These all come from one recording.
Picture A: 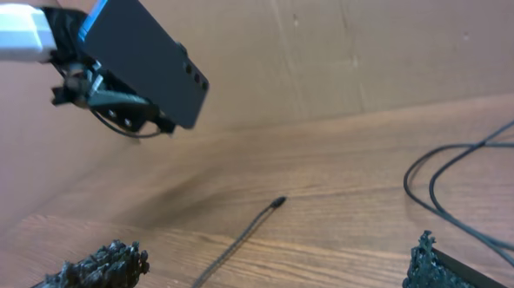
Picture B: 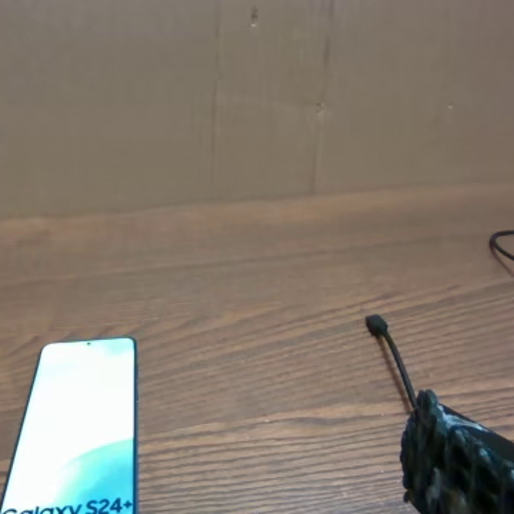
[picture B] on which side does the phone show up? left
